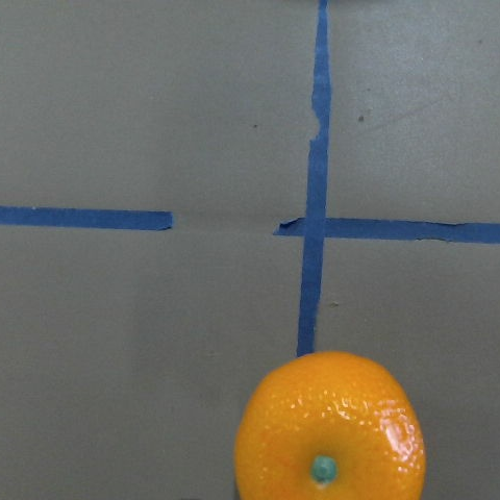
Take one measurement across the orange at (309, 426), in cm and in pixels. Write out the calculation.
True span ~ 6.9 cm
Edge pixels: (240, 426), (419, 426)
Span in the image = 419 - 240 = 179 px
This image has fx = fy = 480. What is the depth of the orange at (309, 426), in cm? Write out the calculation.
Depth = focal length * true span / span in the image = 480 * 6.9 / 179 = 18.5 cm
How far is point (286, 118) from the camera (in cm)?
24.8
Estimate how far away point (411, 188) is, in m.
0.238
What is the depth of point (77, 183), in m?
0.250
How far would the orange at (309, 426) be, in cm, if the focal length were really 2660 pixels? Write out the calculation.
Depth = focal length * true span / span in the image = 2660 * 6.9 / 179 = 102.5 cm
